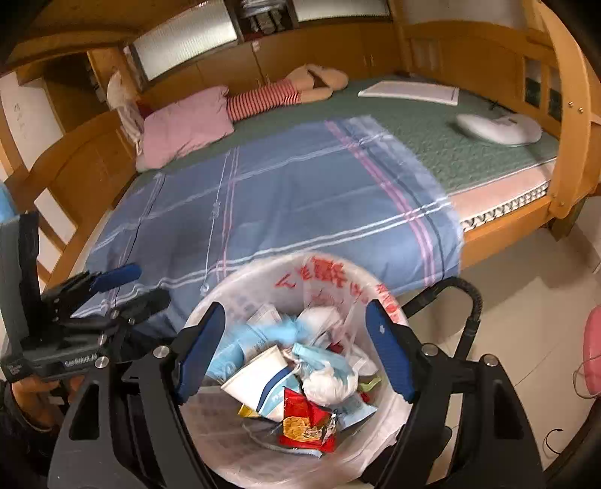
What depth does the camera see the blue plaid sheet at (301, 199) at? 45.8cm.
Depth-wise, the white crumpled tissue at (331, 382) or the blue cloth at (240, 346): which comes first? The white crumpled tissue.
What distance is the red wrapper at (304, 425) from the camera at? 18.9cm.
closer to camera: the spot at (371, 177) or the spot at (118, 148)? The spot at (371, 177).
how far is it the blue plaid sheet at (301, 199) to the blue cloth at (240, 346) 29.7cm.
What distance is the spot at (116, 278) from the camera at? 18.1cm.
How far does the camera sit from the spot at (210, 102)? 100.8cm.
Say whether the spot at (166, 114) sits closer to the lens than the spot at (384, 213) does. Reply YES or NO. NO.
